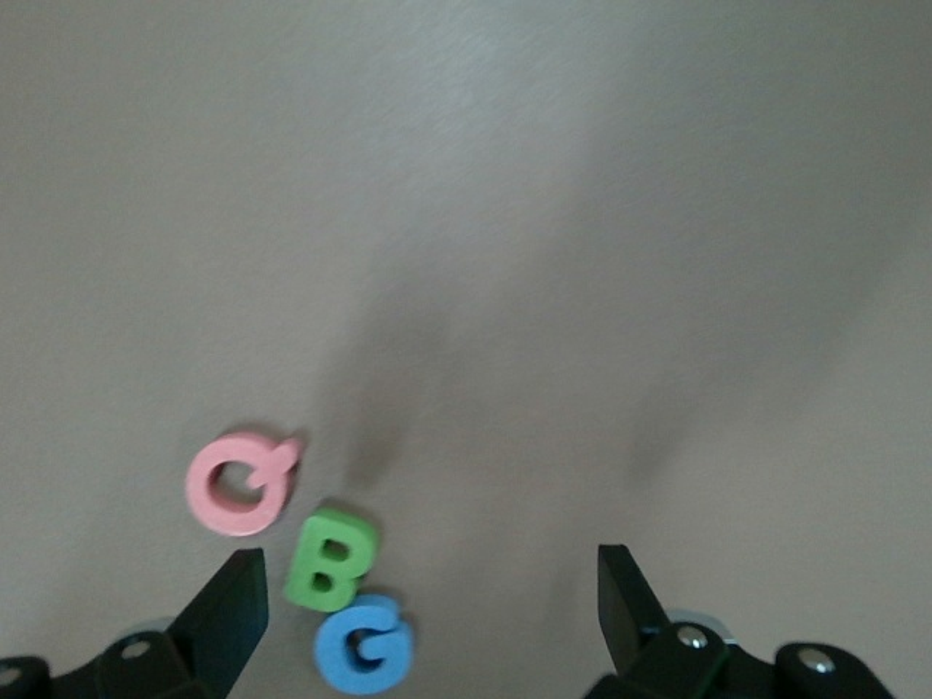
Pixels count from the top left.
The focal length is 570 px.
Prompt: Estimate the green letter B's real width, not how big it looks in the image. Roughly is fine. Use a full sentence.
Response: To grasp the green letter B, the gripper must open about 23 mm.

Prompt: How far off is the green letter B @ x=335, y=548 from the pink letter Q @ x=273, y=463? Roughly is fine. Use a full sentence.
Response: The pink letter Q @ x=273, y=463 and the green letter B @ x=335, y=548 sit about 36 mm from each other.

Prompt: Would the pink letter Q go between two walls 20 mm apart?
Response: No

